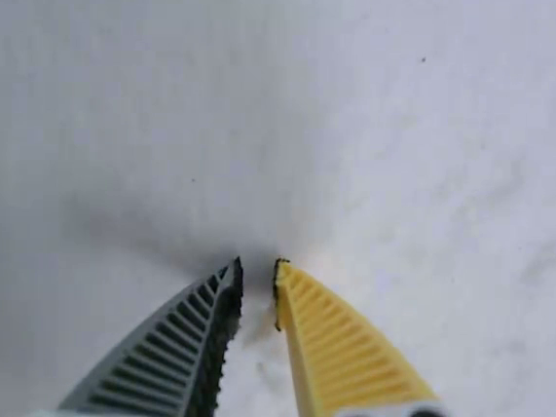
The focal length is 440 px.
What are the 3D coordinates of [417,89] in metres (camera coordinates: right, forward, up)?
(0.038, 0.120, 0.033)

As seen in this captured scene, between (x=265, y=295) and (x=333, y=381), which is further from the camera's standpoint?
(x=265, y=295)

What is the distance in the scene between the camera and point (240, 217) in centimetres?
12.7

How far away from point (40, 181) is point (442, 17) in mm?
118

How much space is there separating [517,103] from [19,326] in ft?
0.516

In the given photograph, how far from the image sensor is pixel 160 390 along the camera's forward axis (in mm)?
84

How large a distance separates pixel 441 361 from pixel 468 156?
0.064 meters

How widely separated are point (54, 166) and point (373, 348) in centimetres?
9.7

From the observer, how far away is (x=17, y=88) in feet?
0.386

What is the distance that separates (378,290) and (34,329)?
10.4cm

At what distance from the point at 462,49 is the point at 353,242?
0.060 metres

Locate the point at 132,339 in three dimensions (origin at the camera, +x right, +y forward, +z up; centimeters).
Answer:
(-3.1, 9.5, -2.8)

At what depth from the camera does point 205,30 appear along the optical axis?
0.380 ft

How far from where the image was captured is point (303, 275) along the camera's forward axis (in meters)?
0.120

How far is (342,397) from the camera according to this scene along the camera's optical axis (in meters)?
0.086

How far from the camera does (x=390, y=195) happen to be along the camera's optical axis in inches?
4.98

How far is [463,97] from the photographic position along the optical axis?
121 mm

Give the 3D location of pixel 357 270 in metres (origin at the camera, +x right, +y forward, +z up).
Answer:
(0.024, 0.131, -0.018)

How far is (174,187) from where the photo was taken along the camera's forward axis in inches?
4.90

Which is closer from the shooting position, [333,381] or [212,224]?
[333,381]
